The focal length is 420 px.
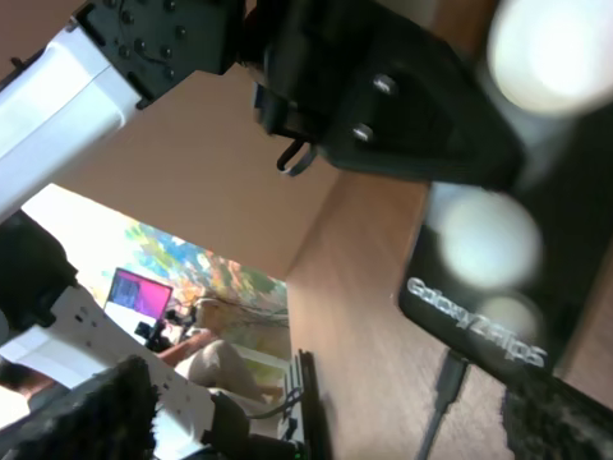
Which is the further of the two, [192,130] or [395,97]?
[192,130]

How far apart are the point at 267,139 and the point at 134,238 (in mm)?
1742

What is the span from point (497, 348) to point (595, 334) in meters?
0.162

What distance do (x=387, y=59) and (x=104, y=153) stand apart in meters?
0.854

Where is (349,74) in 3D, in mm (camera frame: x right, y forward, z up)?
(18, 173, 65)

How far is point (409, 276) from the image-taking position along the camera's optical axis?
0.161 m

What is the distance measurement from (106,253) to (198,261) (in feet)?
1.651

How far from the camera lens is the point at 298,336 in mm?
757

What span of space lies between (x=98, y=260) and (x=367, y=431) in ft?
7.657

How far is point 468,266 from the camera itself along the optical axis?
0.145 metres

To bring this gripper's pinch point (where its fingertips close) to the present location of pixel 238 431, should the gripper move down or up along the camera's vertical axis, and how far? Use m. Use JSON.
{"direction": "down", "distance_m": 0.188}

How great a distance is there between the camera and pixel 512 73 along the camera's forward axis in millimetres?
135

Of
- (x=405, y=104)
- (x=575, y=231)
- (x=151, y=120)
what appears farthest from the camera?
(x=151, y=120)

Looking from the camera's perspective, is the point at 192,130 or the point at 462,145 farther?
the point at 192,130

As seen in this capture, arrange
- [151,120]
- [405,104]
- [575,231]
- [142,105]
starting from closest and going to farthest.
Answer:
1. [575,231]
2. [405,104]
3. [142,105]
4. [151,120]

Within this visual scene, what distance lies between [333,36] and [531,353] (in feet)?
0.449

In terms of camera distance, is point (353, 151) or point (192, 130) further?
point (192, 130)

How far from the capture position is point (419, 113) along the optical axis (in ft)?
0.510

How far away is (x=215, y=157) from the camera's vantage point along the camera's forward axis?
2.980 feet

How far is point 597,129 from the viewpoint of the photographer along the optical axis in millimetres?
119

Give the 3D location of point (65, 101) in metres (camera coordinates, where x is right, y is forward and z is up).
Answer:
(-0.138, 0.247, 0.074)

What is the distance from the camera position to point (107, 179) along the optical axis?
90.3 centimetres

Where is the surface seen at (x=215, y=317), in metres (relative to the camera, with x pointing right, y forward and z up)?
(-0.511, 2.387, -0.495)

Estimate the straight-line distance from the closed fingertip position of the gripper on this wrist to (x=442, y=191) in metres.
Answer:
0.088

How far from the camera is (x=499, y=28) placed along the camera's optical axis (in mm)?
136

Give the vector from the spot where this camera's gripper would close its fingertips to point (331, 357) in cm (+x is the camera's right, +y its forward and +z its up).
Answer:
(3.0, 49.9, -14.7)

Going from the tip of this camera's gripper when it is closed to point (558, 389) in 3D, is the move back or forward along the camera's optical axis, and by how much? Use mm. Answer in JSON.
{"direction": "back", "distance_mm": 21}
